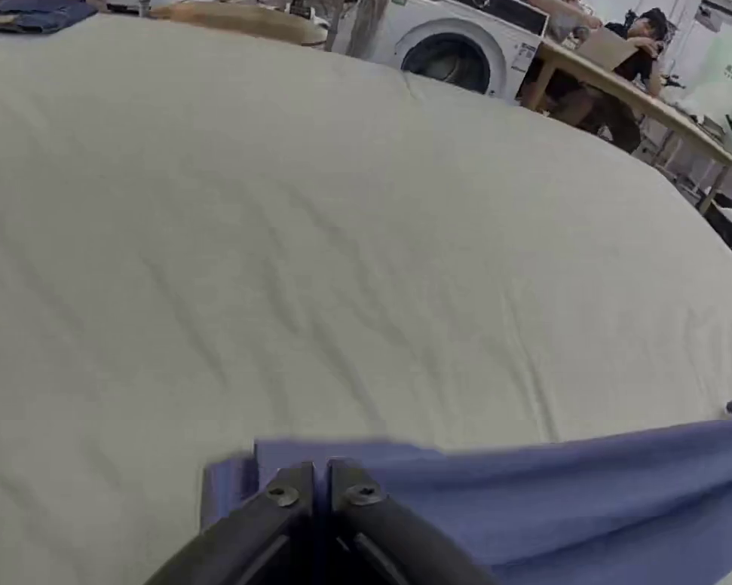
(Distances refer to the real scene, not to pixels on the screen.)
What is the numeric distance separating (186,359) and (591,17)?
8.086ft

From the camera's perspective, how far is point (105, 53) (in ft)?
1.771

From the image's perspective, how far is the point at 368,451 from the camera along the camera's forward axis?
245 millimetres

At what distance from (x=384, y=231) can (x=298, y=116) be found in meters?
0.249

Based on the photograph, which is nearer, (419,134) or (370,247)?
(370,247)

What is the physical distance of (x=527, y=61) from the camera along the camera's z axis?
4.554ft

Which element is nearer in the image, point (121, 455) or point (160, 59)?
point (121, 455)

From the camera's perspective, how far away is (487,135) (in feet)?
2.461

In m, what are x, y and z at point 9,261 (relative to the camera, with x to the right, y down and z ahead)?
(-0.253, -0.020, 0.234)

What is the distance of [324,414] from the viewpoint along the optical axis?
25.3cm

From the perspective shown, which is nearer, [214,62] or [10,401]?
[10,401]

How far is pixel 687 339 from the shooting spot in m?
0.482

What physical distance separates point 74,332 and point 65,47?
0.618 metres

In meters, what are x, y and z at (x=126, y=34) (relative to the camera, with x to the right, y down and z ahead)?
(-0.451, -0.502, 0.640)

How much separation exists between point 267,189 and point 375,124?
11.08 inches

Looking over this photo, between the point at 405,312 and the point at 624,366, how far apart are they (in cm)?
24.8

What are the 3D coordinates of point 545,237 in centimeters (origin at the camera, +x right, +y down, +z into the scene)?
(23.0, -6.7, 51.9)

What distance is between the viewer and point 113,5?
97.10 inches

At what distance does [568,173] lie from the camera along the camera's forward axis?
759mm

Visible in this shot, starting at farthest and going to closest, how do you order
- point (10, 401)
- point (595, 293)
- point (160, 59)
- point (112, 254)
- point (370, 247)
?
point (160, 59) → point (595, 293) → point (370, 247) → point (112, 254) → point (10, 401)

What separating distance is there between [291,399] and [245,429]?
3.5cm

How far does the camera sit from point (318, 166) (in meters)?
0.457

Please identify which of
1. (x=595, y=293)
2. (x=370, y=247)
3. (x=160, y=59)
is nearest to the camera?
(x=370, y=247)
